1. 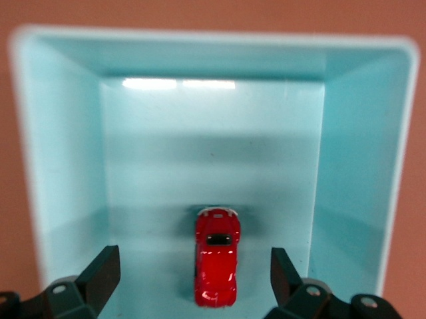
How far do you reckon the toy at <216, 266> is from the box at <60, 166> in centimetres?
Roughly 14.9 centimeters
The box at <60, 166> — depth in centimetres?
Roughly 18.7 centimeters
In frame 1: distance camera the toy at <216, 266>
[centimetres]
Roughly 22.5 centimeters
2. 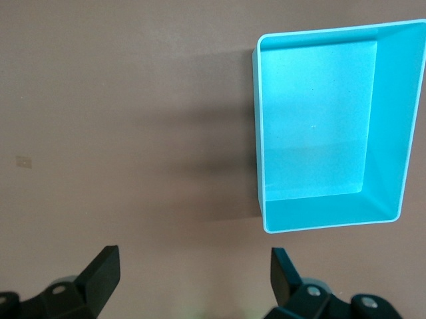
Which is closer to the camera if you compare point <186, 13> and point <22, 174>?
Point <186, 13>
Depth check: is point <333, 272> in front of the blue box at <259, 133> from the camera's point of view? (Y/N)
N
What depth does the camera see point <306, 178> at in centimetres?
Roughly 53.0 centimeters
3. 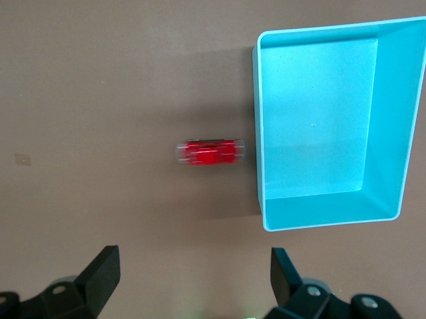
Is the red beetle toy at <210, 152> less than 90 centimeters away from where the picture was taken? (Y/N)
Y
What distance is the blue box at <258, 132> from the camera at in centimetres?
Roughly 43.8 centimeters
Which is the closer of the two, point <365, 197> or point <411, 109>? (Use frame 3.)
Point <411, 109>
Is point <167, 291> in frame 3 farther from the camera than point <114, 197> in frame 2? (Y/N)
Y
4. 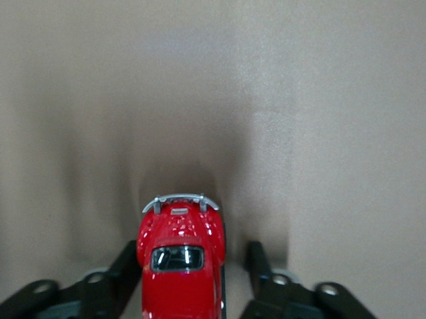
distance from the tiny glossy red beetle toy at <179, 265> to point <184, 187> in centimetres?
Roughly 4.4 centimeters
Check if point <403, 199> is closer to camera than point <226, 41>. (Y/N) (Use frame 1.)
N
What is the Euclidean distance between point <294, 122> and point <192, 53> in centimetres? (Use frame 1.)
Roughly 12.6 centimeters
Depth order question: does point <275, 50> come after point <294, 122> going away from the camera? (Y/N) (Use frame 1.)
N
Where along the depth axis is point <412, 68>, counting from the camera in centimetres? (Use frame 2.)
Roughly 38.7 centimeters
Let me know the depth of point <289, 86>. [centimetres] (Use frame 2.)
Roughly 47.2 centimeters
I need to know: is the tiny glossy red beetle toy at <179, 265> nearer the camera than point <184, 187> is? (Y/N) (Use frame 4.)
Y
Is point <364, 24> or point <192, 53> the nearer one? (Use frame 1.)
Point <192, 53>
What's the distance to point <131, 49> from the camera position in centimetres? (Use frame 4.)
Roughly 13.5 centimeters
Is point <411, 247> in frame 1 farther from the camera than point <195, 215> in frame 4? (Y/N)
Y
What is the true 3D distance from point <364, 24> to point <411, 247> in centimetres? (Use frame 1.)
Roughly 25.1 centimeters
